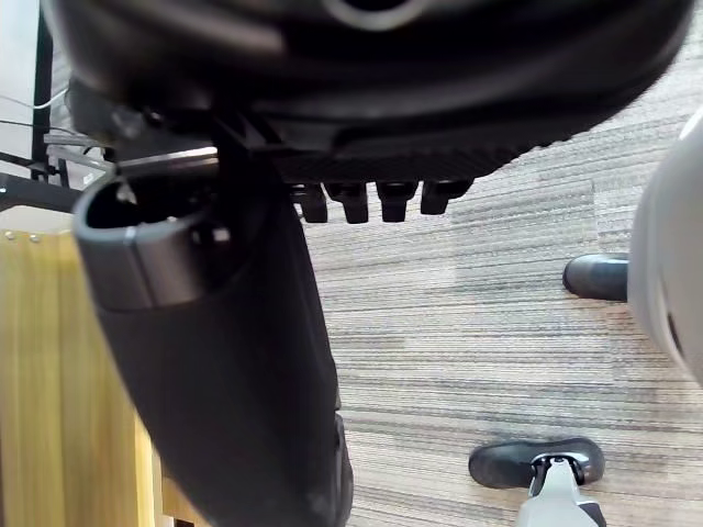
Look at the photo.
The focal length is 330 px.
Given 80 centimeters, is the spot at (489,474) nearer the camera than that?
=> yes
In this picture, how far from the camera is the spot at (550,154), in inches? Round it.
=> 20 inches
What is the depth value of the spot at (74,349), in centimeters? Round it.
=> 40 centimeters
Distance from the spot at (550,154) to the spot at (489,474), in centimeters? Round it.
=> 50 centimeters
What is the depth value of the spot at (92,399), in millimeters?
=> 426 millimeters
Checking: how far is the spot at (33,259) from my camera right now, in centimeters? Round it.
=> 35 centimeters
